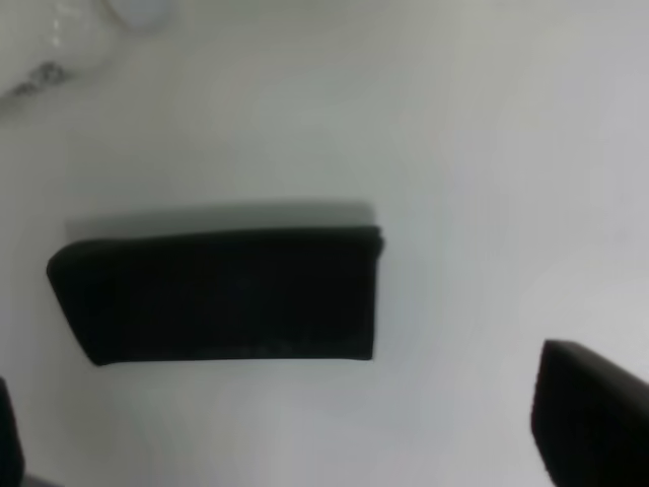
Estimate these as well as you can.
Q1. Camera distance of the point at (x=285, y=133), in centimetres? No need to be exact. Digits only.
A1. 35

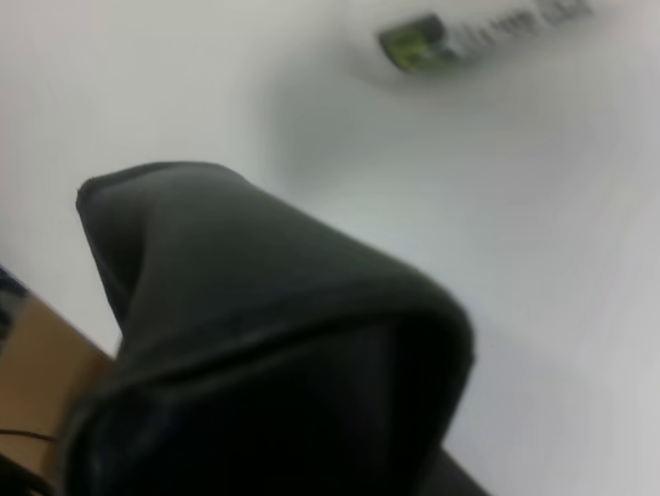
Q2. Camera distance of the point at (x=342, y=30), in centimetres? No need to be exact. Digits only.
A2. 38

